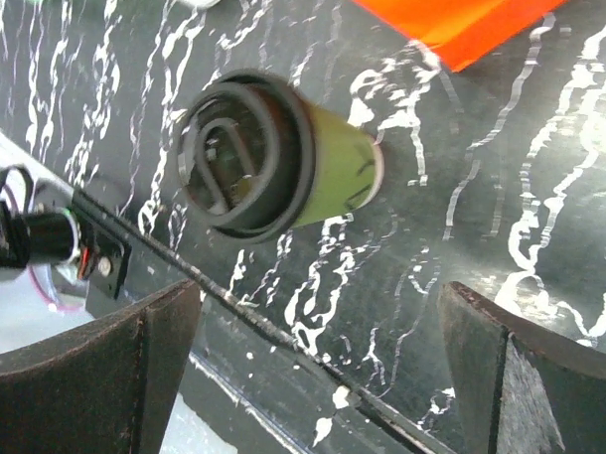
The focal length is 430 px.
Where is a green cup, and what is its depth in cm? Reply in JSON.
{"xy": [280, 167], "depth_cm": 19.7}
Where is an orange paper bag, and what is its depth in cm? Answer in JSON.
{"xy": [462, 25], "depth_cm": 20.8}
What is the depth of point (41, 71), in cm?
52.6
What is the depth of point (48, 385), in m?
0.071
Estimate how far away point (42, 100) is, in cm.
53.2
